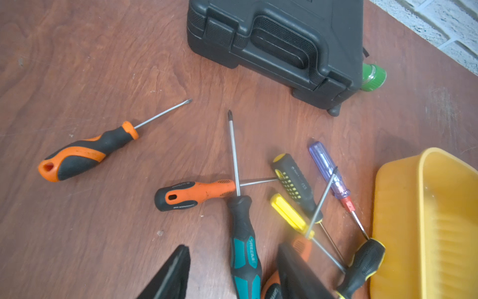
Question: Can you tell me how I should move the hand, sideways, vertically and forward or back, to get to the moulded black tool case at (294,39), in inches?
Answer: right 3.0 inches, up 4.5 inches, forward 7.6 inches

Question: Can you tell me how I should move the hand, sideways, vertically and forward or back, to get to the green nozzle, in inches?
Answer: right 9.1 inches, up 2.9 inches, forward 9.5 inches

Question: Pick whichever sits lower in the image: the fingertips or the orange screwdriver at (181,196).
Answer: the fingertips

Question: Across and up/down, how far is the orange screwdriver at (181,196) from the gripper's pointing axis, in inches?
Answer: left 2.1 inches, down 0.9 inches

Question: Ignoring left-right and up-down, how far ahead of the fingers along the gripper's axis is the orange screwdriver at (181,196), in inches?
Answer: about 2.7 inches

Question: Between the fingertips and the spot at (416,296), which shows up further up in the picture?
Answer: the fingertips

